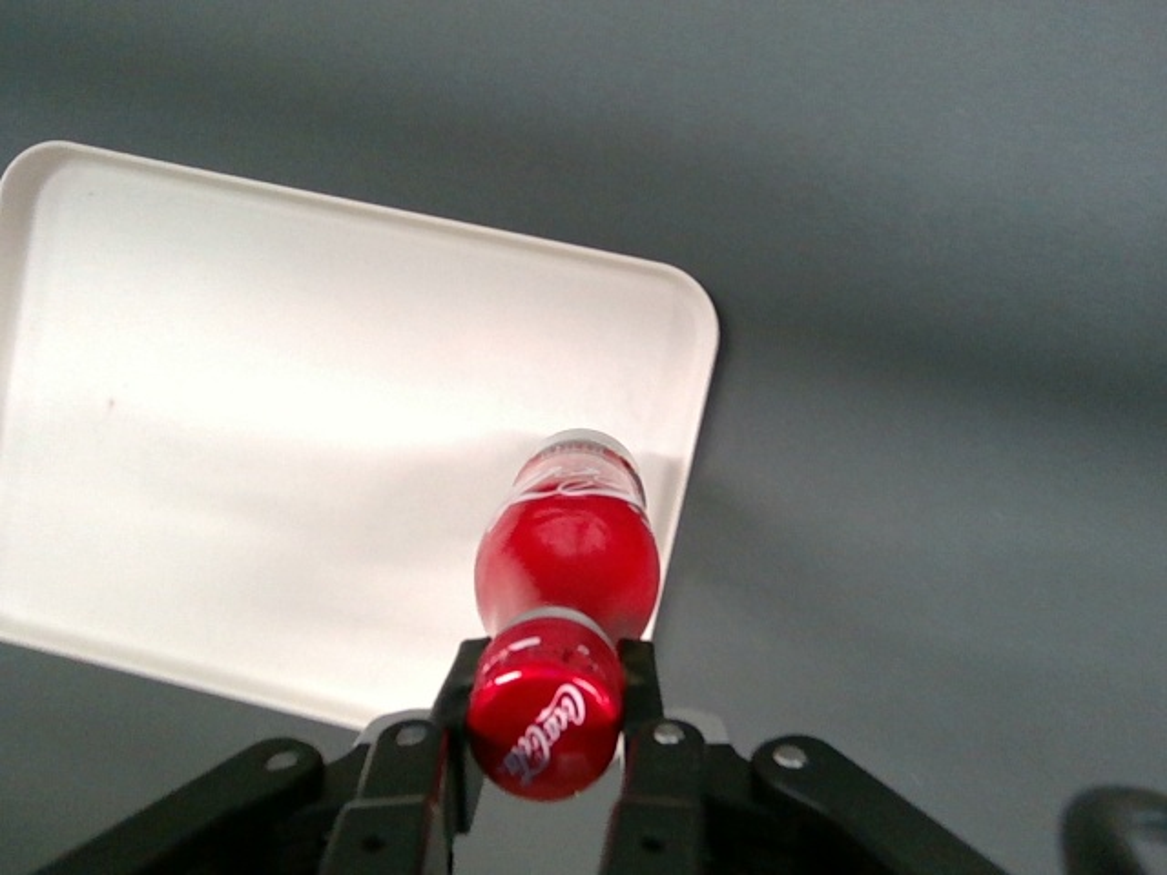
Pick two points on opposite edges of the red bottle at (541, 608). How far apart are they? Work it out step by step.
Actual span ~ 4.1 cm
Edge pixels: (477, 591), (636, 635)
Span in pixels = sqrt((636 - 477)**2 + (635 - 591)**2) = 165 px
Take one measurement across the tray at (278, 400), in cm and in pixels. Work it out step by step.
Actual span ~ 27.2 cm
Edge pixels: (269, 706), (370, 207)
Span in pixels = sqrt((370 - 269)**2 + (706 - 207)**2) = 509 px
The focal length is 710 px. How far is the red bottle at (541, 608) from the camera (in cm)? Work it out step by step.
Distance = focal length * actual span / span in pixels = 710 * 4.1 / 165 = 17.6 cm
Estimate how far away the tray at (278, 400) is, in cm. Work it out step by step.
Distance = focal length * actual span / span in pixels = 710 * 27.2 / 509 = 37.9 cm
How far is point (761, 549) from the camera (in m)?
0.36
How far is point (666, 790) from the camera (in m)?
0.09
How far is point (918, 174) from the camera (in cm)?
34.4
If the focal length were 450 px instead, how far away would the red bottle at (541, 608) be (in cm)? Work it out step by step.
Distance = focal length * actual span / span in pixels = 450 * 4.1 / 165 = 11.2 cm
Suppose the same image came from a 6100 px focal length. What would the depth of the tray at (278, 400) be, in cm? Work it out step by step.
Distance = focal length * actual span / span in pixels = 6100 * 27.2 / 509 = 326.0 cm
